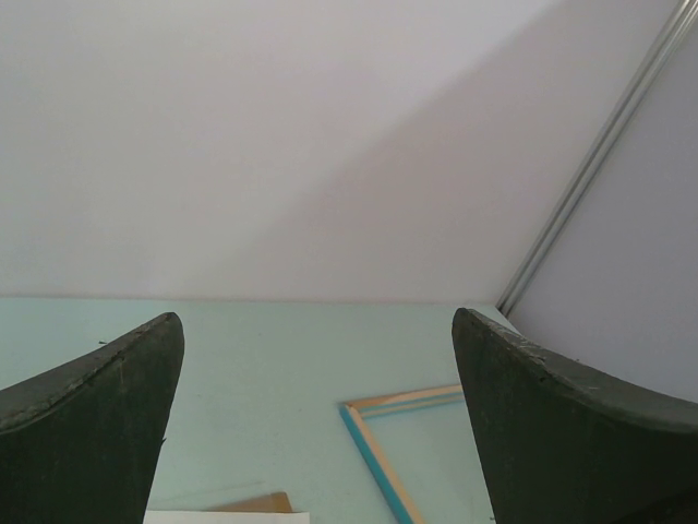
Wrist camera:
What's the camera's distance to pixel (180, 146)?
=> Around 25.0 inches.
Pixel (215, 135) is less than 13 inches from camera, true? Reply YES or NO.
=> NO.
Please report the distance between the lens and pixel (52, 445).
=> Around 3.0 inches.
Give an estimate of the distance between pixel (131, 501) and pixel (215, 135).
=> Around 23.7 inches.
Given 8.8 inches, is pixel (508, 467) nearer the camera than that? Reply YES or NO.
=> YES.
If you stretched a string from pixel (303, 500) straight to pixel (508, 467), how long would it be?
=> Around 20.5 inches.
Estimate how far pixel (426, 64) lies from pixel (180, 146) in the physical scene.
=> Around 14.9 inches.
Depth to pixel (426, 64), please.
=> Around 27.7 inches.
